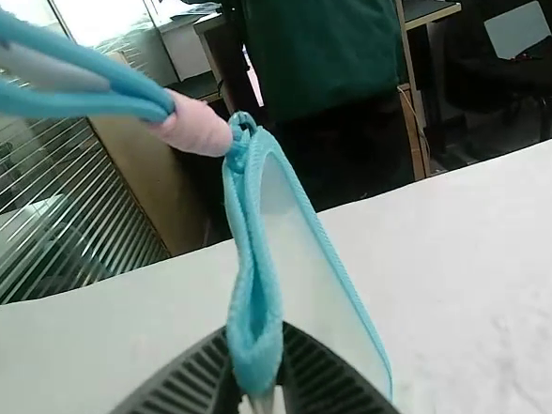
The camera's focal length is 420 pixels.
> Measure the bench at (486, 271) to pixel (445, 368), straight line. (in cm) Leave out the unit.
8.4
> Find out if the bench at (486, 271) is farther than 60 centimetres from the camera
No.
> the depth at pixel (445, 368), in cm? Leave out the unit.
26.0
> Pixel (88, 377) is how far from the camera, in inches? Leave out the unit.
13.9
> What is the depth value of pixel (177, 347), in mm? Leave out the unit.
345
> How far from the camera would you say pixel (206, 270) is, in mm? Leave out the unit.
408
